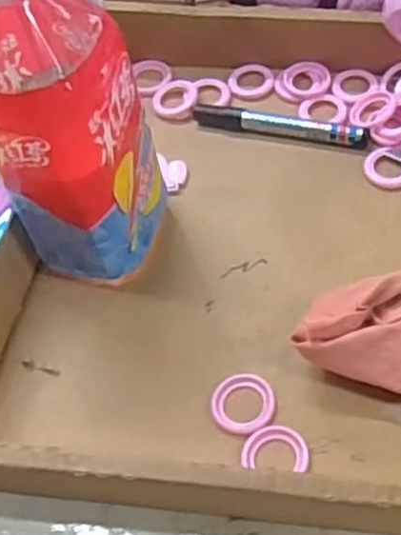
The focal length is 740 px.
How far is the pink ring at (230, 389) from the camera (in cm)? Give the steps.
Edge pixels: (209, 404), (277, 404)
True span ≈ 4.0 cm
Apparent span = 277 − 209 = 68 px
Depth = focal length × true span / apparent span = 740 × 4.0 / 68 = 43.5 cm
